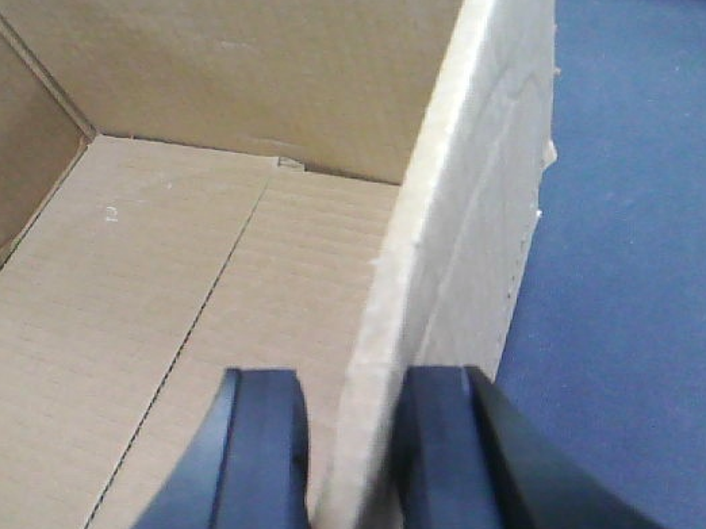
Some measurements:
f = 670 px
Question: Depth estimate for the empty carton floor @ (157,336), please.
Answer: approximately 341 mm

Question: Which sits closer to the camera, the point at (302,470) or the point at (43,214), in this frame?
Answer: the point at (302,470)

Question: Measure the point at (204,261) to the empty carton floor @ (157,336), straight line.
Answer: approximately 46 mm

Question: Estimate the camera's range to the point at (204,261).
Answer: approximately 360 mm

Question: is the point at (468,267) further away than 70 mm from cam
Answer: yes

